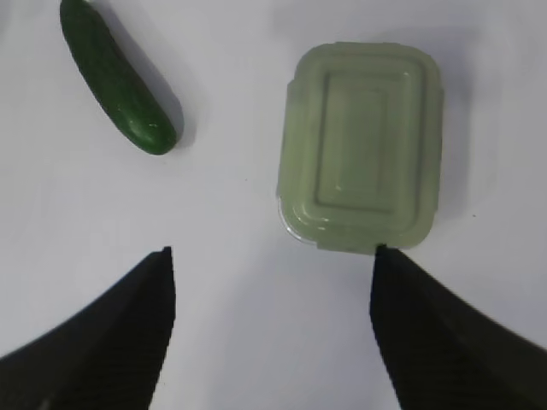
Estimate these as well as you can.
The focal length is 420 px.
Estimate the camera's range to the spot at (63, 29). Tell me briefly. -> Estimated at 356 millimetres.
Can you see whether the spot at (447, 263) or the spot at (85, 345) is farther from the camera? Tell me briefly. -> the spot at (447, 263)
Work out whether the spot at (245, 125) or the spot at (355, 92) is the more distant one. Tell me briefly. -> Probably the spot at (245, 125).
Give the depth of the spot at (185, 301) relative to the camera. Tell me briefly. -> Looks like 343 millimetres.
Give an estimate of the distance between the spot at (355, 92) and the spot at (245, 125). Tell me briefly. -> Best guess: 108 millimetres.
Camera distance of the spot at (331, 253)? Answer in a sentence. -> Its depth is about 332 millimetres.
